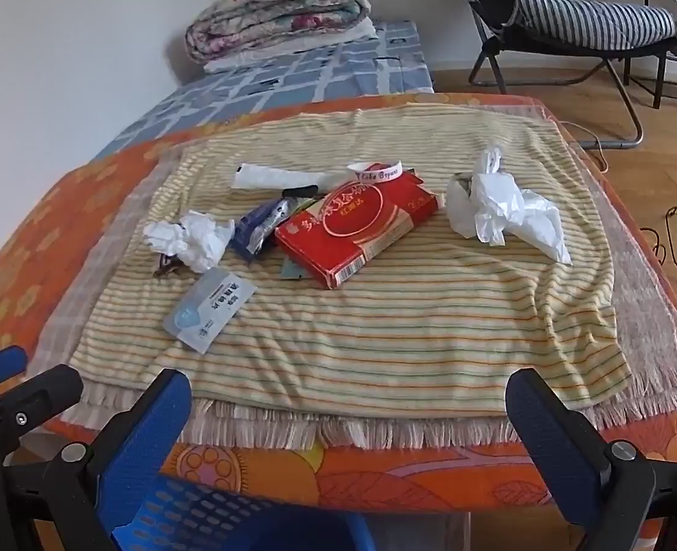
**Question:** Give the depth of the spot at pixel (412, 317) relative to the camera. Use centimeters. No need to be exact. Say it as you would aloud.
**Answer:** twenty-seven centimetres

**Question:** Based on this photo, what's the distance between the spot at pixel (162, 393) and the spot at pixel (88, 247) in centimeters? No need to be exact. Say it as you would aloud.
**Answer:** fifty-one centimetres

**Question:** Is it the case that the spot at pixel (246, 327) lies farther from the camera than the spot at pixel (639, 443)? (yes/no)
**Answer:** yes

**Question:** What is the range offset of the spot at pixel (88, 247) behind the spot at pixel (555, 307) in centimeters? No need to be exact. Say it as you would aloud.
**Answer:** twenty-three centimetres

